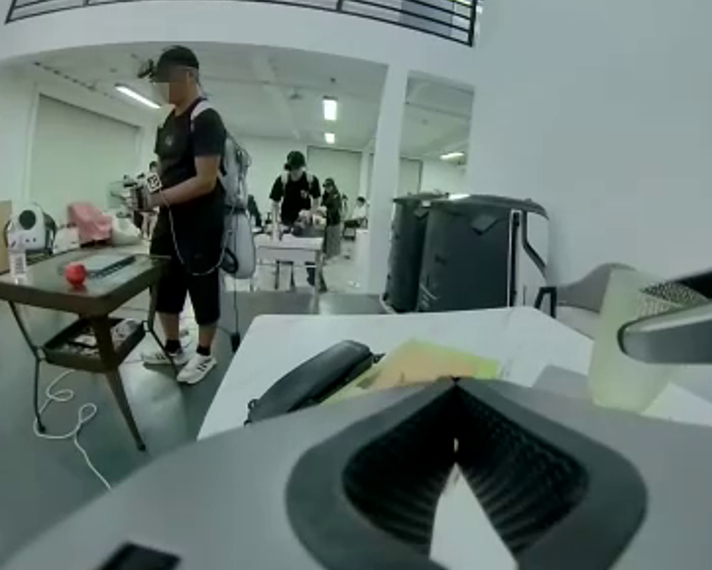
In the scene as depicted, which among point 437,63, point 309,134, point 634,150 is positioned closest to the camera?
point 634,150

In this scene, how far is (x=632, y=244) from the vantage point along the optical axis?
1.012 meters

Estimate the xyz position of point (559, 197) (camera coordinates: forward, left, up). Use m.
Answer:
(1.492, -1.248, 0.527)

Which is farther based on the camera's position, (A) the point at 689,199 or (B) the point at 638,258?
(B) the point at 638,258

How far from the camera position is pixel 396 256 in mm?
2359

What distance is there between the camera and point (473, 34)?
2.404 m

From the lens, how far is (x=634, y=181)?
95.5 centimetres

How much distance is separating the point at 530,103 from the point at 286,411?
2.408m

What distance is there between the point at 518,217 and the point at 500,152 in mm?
1161

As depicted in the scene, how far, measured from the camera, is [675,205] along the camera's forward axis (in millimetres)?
760

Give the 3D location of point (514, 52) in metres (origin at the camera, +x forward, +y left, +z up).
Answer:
(1.785, -1.236, 1.992)

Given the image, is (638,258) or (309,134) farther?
(309,134)

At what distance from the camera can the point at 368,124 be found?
5.041 metres

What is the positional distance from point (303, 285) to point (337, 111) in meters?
3.044

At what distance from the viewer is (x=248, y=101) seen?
4.450 m

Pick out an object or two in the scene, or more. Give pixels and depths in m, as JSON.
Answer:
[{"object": "cup", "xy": [610, 372], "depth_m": 0.162}]

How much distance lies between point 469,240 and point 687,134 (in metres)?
1.174

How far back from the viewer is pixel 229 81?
362.0 centimetres
